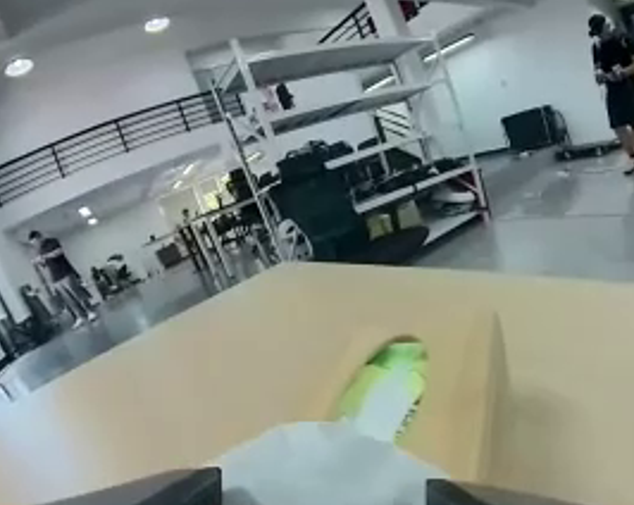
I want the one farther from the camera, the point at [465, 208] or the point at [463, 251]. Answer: point at [465, 208]
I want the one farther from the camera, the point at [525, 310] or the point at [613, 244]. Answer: point at [613, 244]
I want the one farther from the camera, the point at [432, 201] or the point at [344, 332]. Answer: point at [432, 201]
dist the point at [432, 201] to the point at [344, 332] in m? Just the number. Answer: 3.0
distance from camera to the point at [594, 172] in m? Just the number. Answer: 3.4
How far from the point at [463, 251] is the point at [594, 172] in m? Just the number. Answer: 2.3
